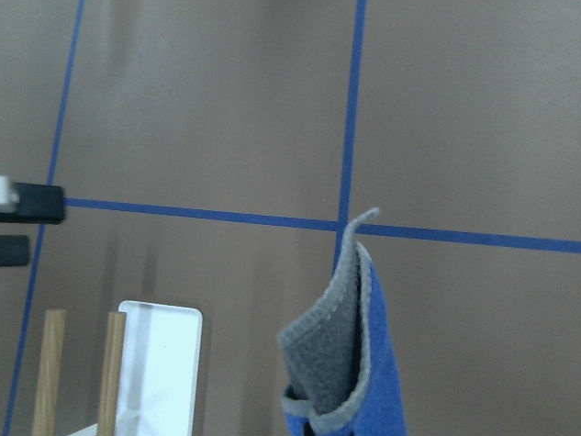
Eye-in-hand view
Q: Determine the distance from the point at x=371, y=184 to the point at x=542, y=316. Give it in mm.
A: 186
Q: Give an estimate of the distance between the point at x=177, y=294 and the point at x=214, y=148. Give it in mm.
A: 170
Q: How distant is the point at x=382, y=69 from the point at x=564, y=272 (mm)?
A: 251
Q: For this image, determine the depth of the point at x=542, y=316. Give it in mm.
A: 354
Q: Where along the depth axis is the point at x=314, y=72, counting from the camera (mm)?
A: 456
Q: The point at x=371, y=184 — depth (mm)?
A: 418
